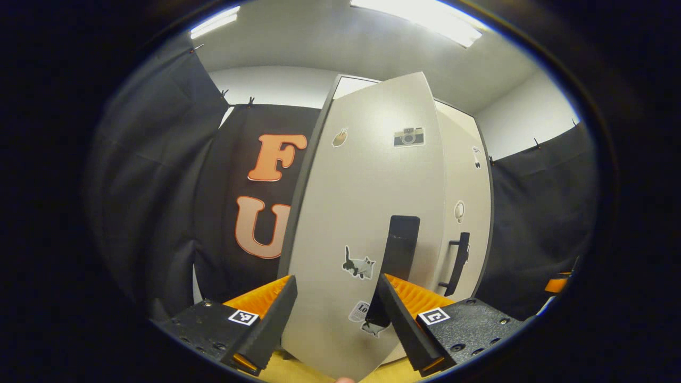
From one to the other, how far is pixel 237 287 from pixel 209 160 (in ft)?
2.600

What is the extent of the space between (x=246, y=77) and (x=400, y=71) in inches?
60.87

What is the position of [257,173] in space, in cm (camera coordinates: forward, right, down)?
(76.7, -40.0, -11.7)

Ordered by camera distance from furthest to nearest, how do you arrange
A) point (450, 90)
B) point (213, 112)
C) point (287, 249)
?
1. point (450, 90)
2. point (213, 112)
3. point (287, 249)

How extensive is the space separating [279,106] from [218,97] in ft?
1.387

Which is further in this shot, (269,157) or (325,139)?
(269,157)

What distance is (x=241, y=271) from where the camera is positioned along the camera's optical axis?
2.271ft

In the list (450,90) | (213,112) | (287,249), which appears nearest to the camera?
(287,249)

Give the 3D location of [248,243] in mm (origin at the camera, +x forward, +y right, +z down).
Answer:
(715, -442, 273)

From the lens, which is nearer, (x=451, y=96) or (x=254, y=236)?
(x=254, y=236)

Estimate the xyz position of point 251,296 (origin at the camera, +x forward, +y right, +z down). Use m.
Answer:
(0.090, -0.063, 0.083)

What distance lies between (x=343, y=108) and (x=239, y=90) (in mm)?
1413

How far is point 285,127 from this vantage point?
33.27 inches

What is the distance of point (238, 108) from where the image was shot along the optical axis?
838mm

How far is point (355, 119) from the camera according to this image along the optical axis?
1.006ft

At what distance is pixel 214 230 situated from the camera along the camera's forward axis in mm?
680

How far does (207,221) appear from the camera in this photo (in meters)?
0.664

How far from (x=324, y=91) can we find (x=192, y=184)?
1267 millimetres

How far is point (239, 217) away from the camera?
2.374 feet

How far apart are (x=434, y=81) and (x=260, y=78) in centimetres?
171.7

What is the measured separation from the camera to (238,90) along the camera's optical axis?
1.047 meters

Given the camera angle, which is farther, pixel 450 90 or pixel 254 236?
pixel 450 90

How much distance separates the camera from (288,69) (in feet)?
4.054
